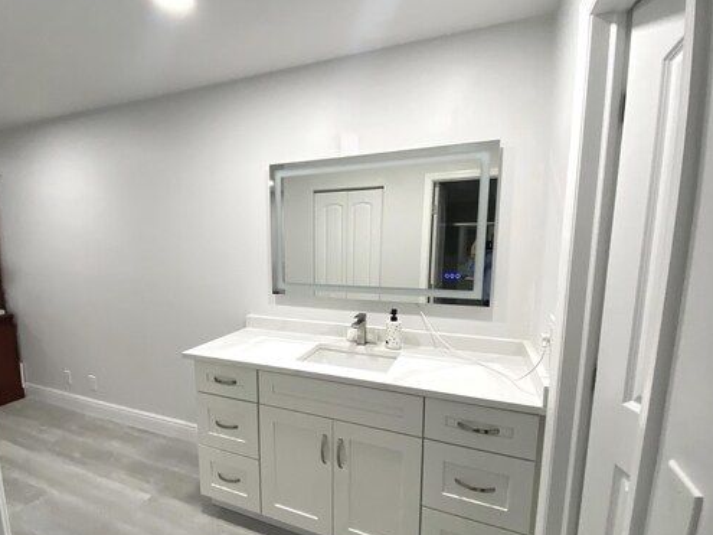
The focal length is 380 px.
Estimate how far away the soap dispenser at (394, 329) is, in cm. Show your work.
Opposite edges: (393, 308), (393, 349)
Real size: about 20.9 cm
Apparent size = 349 - 308 = 41 px
Distance = focal length * real size / apparent size = 380 * 20.9 / 41 = 193.7 cm
